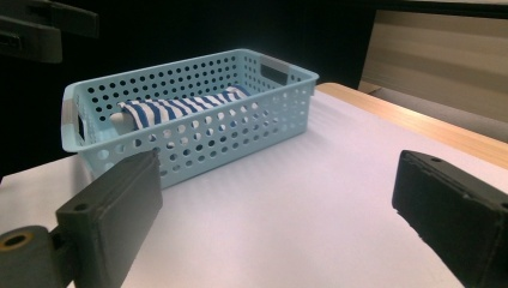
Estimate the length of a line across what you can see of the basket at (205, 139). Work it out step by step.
Physical size ≈ 27.7 cm
Edges: (62, 147), (310, 95)
Size in pixels = sqrt((310 - 62)^2 + (147 - 95)^2) = 253 px
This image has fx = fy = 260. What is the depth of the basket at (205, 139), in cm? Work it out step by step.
Distance from the camera = focal length * physical size / size in pixels = 260 * 27.7 / 253 = 28.5 cm
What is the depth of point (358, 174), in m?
0.30
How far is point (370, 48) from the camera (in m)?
1.46
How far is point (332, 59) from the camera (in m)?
1.27
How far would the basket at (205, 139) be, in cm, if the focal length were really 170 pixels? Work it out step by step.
Distance from the camera = focal length * physical size / size in pixels = 170 * 27.7 / 253 = 18.6 cm
